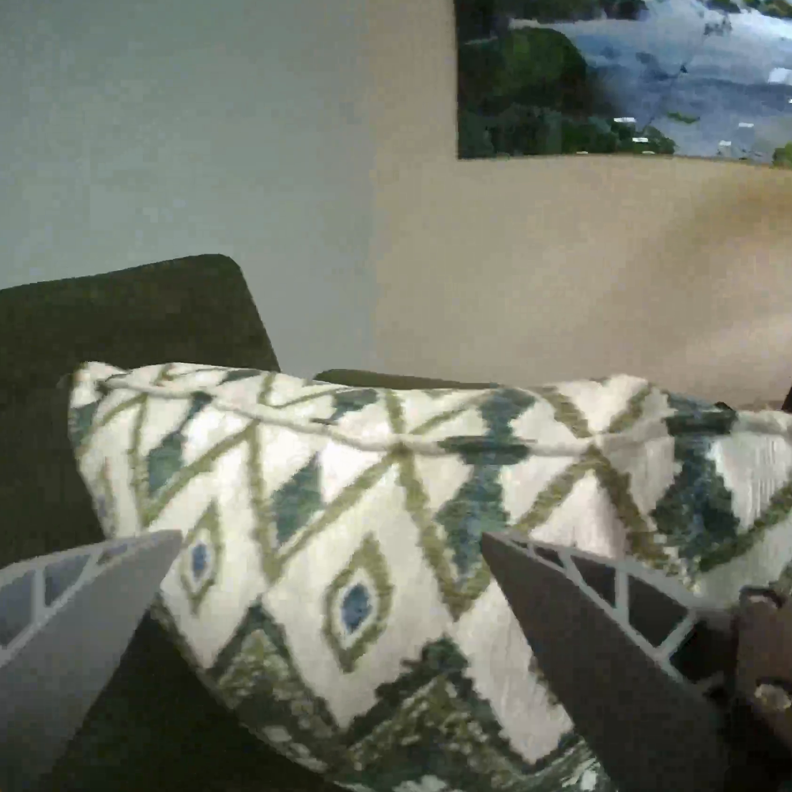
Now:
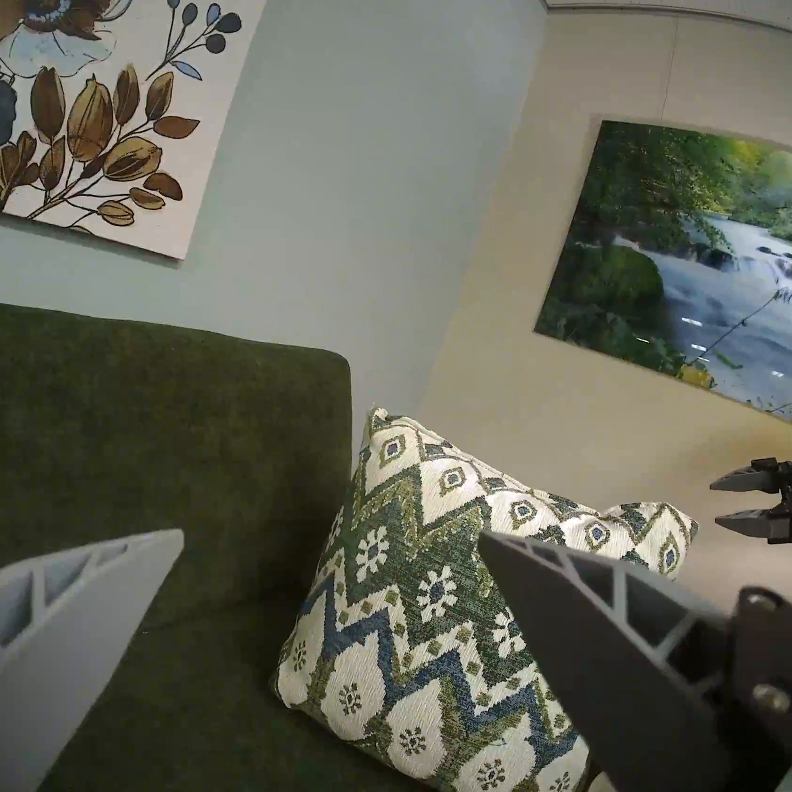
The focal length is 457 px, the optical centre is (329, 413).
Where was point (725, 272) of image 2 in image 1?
[643, 20]
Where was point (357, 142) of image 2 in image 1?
[161, 9]
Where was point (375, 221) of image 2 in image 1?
[223, 92]
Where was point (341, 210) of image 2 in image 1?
[174, 91]
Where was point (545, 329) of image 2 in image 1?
[471, 152]
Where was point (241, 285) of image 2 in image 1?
[84, 223]
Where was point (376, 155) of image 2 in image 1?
[194, 17]
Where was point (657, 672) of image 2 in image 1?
on the gripper
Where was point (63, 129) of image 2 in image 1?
out of view
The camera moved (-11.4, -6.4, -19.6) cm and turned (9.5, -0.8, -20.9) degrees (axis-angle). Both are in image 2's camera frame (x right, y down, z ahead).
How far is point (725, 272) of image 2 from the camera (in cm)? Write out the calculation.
Same point in image 1: (643, 20)
Lens distortion: too large to triangulate
Depth by eye: about 121.3 cm
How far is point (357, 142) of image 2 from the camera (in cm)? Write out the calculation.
Same point in image 1: (161, 9)
Lens distortion: too large to triangulate
Depth by eye: about 116.0 cm
